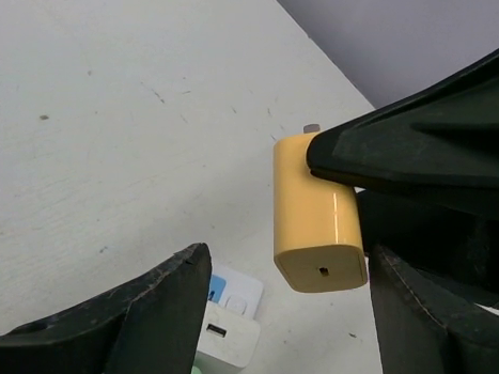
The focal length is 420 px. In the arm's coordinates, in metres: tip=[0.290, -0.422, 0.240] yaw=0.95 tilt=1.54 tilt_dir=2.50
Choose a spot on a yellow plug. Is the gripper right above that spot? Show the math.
Yellow plug: at (316, 235)
Going straight down, the gripper lands at: (287, 254)
Error right in the image ≈ -0.002 m
Error up in the image ≈ -0.008 m (measured parallel to the ground, though from here the point appears above the landing spot)
Image right, in the arm's axes = (cos(yaw), sin(yaw)) = (cos(0.95), sin(0.95)) = (0.582, 0.813)
Image up, in the arm's axes = (-sin(yaw), cos(yaw)) = (-0.813, 0.582)
Move = error right · image right + error up · image up = -0.002 · (0.582, 0.813) + (-0.008) · (-0.813, 0.582) = (0.005, -0.006) m
Target = tip + move = (0.290, -0.422) + (0.005, -0.006) = (0.295, -0.428) m
Length of the move = √(0.005² + (-0.006)²) = 0.008 m
Lined up (within 0.02 m)? 0.008 < 0.02, so yes
